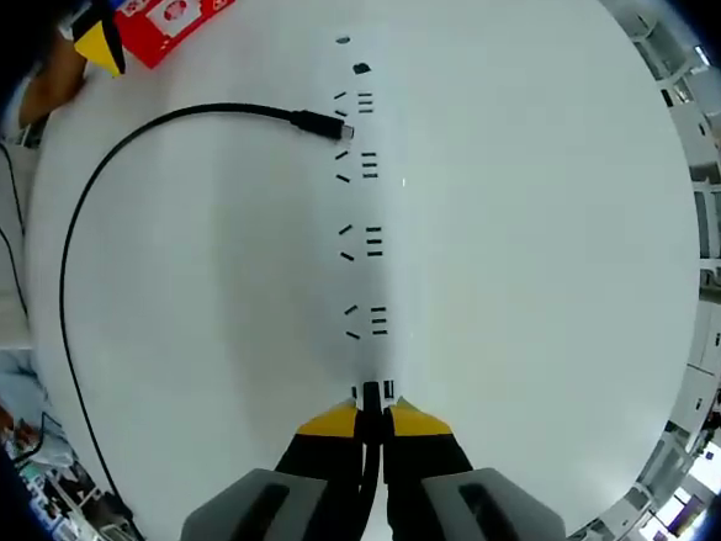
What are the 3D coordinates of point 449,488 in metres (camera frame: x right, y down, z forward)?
(0.022, 0.055, 0.045)

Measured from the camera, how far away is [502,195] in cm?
13.2

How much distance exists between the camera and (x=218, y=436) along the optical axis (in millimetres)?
140

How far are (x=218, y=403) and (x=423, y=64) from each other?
0.260m

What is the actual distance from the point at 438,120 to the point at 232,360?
18.7cm

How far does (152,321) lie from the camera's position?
0.135m

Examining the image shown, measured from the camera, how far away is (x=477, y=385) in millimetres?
138

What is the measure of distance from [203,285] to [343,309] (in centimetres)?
8.5

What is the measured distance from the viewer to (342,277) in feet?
0.440

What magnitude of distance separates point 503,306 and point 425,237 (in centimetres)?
6.2

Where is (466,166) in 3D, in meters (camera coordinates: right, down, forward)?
(0.060, -0.060, 0.131)

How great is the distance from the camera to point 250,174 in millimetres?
131

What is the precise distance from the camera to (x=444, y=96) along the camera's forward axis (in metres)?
0.129

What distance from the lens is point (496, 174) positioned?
5.17 inches
